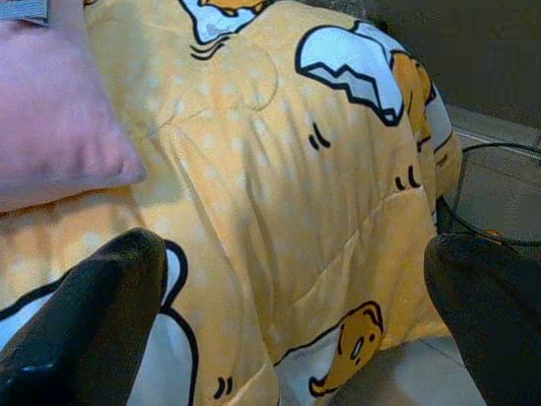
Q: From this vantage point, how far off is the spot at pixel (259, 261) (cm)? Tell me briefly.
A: 31.9 cm.
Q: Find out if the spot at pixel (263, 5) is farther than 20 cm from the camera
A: yep
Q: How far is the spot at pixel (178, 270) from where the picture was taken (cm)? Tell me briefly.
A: The spot at pixel (178, 270) sits about 27.3 cm away.
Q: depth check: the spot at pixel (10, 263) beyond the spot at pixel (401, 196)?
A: nope
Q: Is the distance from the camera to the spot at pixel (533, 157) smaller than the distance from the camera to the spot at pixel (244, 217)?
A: nope
